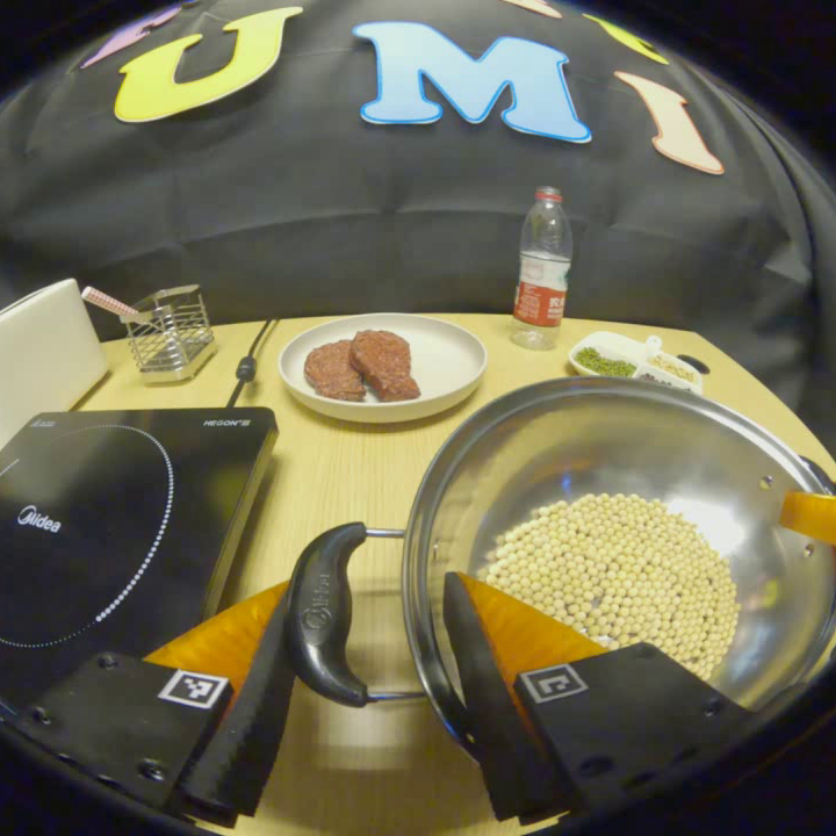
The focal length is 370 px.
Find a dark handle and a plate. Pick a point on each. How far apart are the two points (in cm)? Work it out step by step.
Dark handle: pixel (317, 619), depth ≈ 10.5 cm
Plate: pixel (446, 350), depth ≈ 40.5 cm
Difference across the image ≈ 19.9 cm
Depth difference = 40.5 - 10.5 = 30.0 cm
Straight-line distance = √(difference across the image² + depth difference²) = √(19.9² + 30.0²) = 36.0 cm
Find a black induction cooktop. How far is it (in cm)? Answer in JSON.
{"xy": [80, 559], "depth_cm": 14.6}
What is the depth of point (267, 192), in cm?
41.8
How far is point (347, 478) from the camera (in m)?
0.270
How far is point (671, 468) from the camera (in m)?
0.202
